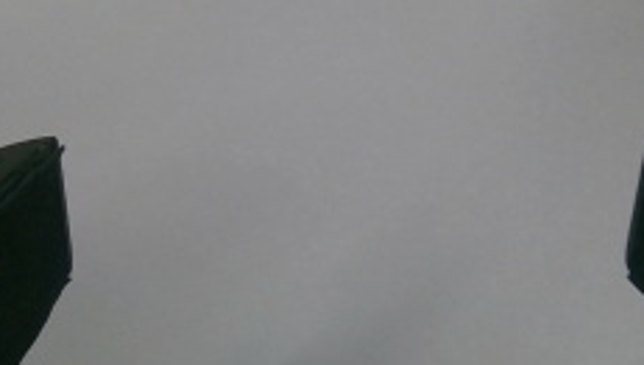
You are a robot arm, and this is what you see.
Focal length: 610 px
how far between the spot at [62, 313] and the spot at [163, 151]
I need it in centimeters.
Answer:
approximately 6.6 centimeters
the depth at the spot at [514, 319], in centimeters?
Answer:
approximately 16.8 centimeters
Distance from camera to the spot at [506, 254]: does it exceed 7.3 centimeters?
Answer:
yes
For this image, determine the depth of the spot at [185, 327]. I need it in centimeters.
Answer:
approximately 16.2 centimeters
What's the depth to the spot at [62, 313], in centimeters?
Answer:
approximately 16.3 centimeters
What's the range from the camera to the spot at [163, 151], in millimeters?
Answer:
approximately 208 millimeters
